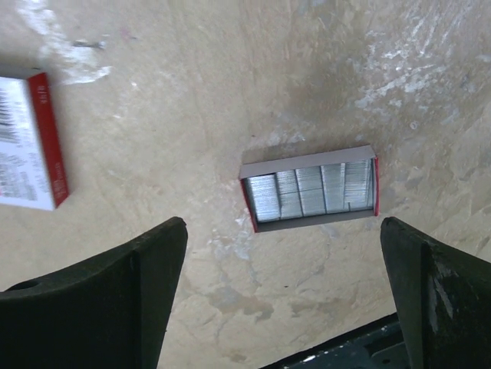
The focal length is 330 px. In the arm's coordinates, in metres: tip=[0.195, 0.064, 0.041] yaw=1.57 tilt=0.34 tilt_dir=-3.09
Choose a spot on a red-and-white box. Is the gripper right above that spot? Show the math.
Red-and-white box: pixel (8, 151)
Spot straight below the gripper: (284, 192)
Gap right in the image ≈ -0.126 m
Gap up in the image ≈ 0.027 m
Image right, in the arm's axes = (cos(yaw), sin(yaw)) = (cos(1.57), sin(1.57)) = (0.001, 1.000)
Image up, in the arm's axes = (-sin(yaw), cos(yaw)) = (-1.000, 0.001)
Move = gap right × image right + gap up × image up = -0.126 × (0.001, 1.000) + 0.027 × (-1.000, 0.001) = (-0.027, -0.126) m
New position = tip + move = (0.195, 0.064) + (-0.027, -0.126) = (0.168, -0.062) m
Length of the move = √((-0.027)² + (-0.126)²) = 0.129 m
Lined up (within 0.02 m)? 0.129 ≥ 0.02, so no
